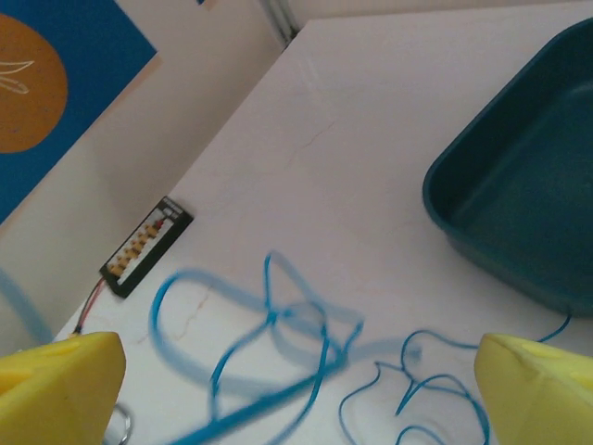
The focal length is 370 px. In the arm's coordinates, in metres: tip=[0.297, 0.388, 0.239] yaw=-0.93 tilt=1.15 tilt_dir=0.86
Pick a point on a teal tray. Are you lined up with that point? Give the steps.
Teal tray: at (510, 187)
Where the gripper would land, going straight down: (433, 438)
Gap right in the picture ≈ 0.107 m
Gap up in the picture ≈ 0.190 m
Picture right, in the arm's axes = (cos(yaw), sin(yaw)) = (cos(-0.93), sin(-0.93)) = (0.598, -0.802)
Picture up, in the arm's axes = (-sin(yaw), cos(yaw)) = (0.802, 0.598)
Move = gap right * picture right + gap up * picture up = 0.107 * (0.598, -0.802) + 0.190 * (0.802, 0.598) = (0.216, 0.028) m
Goal = tip + move = (0.297, 0.388) + (0.216, 0.028) = (0.513, 0.416) m
Distance to move = sqrt(0.216^2 + 0.028^2) = 0.218 m
Lined up (within 0.02 m)? 0.218 >= 0.02, so no
